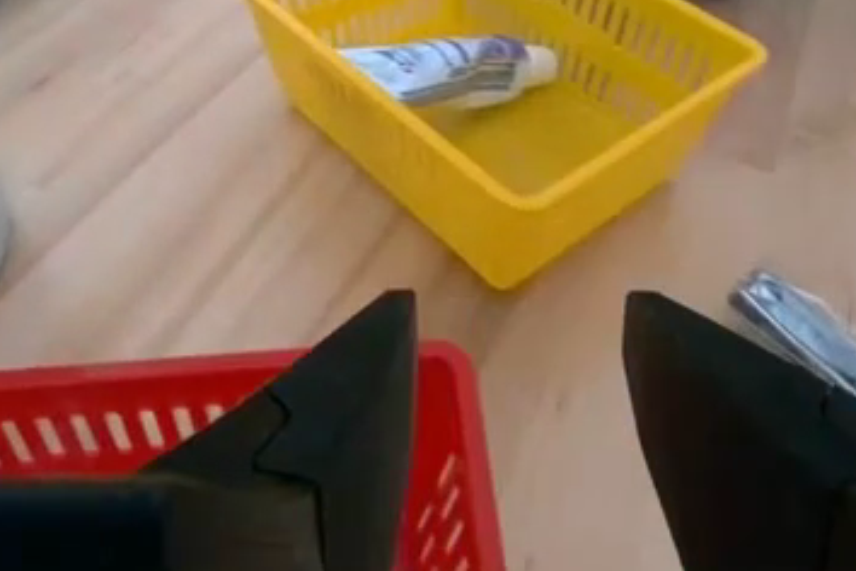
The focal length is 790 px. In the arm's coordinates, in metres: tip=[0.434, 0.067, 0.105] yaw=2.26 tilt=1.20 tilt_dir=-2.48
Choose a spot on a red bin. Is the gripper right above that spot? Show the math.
Red bin: at (13, 419)
Spot straight below the gripper: (493, 503)
Error right in the image ≈ -0.097 m
Error up in the image ≈ 0.020 m
Image right, in the arm's axes = (cos(yaw), sin(yaw)) = (cos(2.26), sin(2.26)) = (-0.636, 0.772)
Image up, in the arm's axes = (-sin(yaw), cos(yaw)) = (-0.772, -0.636)
Move = error right * image right + error up * image up = -0.097 * (-0.636, 0.772) + 0.020 * (-0.772, -0.636) = (0.046, -0.088) m
Goal = tip + move = (0.434, 0.067) + (0.046, -0.088) = (0.480, -0.021) m
Distance to move = sqrt(0.046^2 + (-0.088)^2) = 0.099 m
Lined up (within 0.02 m)? 0.099 >= 0.02, so no
